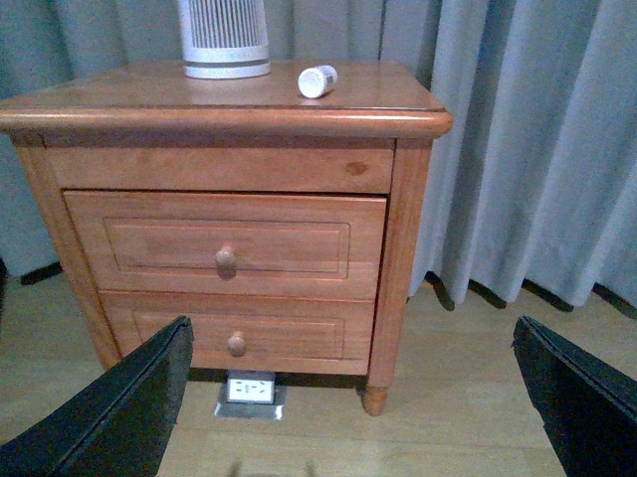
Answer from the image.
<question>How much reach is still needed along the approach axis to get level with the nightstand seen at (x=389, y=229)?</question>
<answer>The approach-axis offset between the TCP and the nightstand seen at (x=389, y=229) is 0.336 meters.</answer>
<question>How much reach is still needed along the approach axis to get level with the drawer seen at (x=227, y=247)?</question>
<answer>The approach-axis offset between the TCP and the drawer seen at (x=227, y=247) is 0.348 meters.</answer>
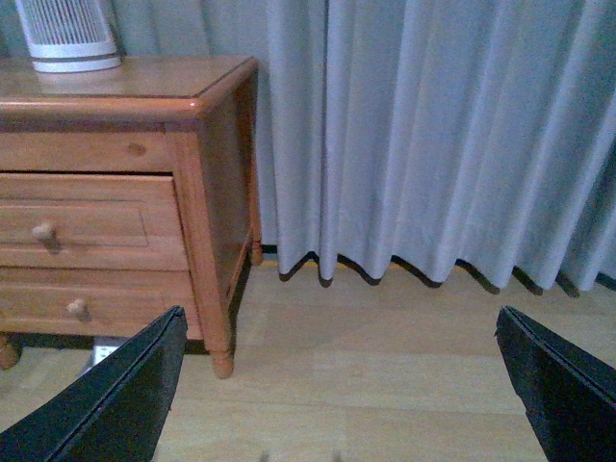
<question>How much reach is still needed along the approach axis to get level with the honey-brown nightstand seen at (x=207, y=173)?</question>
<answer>The approach-axis offset between the TCP and the honey-brown nightstand seen at (x=207, y=173) is 0.383 meters.</answer>
